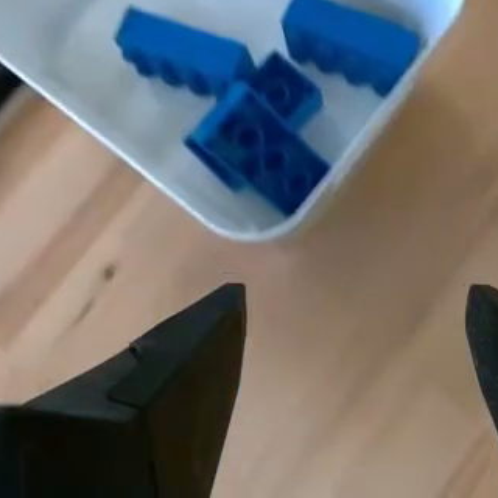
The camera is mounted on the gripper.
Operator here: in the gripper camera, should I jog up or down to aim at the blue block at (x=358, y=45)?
Up.
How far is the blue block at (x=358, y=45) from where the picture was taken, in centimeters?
Approximately 23.2 centimetres.
